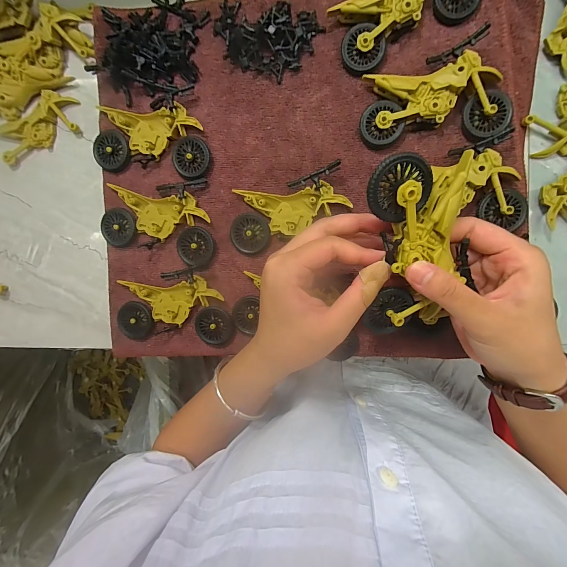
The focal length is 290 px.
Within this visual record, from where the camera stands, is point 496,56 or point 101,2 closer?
point 496,56

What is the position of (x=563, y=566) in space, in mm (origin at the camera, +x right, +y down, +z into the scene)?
(142, 143, 147)

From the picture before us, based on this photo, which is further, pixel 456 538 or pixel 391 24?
pixel 391 24

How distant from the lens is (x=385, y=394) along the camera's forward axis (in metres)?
0.288

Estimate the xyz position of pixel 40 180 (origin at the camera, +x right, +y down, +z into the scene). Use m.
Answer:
(-0.256, -0.109, 0.316)

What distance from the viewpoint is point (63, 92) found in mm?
306

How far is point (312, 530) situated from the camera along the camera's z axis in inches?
6.12

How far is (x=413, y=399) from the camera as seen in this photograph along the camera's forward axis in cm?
28.2

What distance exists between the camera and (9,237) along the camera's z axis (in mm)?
328

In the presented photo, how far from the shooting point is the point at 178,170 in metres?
0.284

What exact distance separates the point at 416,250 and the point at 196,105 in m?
0.245

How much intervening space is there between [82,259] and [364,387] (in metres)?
0.321

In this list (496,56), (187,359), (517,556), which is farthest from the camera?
(187,359)

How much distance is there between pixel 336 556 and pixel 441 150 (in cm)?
29.6

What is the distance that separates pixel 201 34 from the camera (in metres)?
0.274

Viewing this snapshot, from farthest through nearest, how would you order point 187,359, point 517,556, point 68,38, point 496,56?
point 187,359 > point 68,38 > point 496,56 > point 517,556

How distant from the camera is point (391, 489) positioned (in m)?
0.179

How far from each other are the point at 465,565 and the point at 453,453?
6.7 centimetres

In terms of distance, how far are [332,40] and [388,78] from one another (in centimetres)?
6.6

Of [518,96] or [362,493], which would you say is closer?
[362,493]

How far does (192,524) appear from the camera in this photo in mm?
176

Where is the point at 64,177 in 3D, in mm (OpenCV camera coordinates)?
(-227, -110, 310)

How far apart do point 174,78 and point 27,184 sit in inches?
7.65
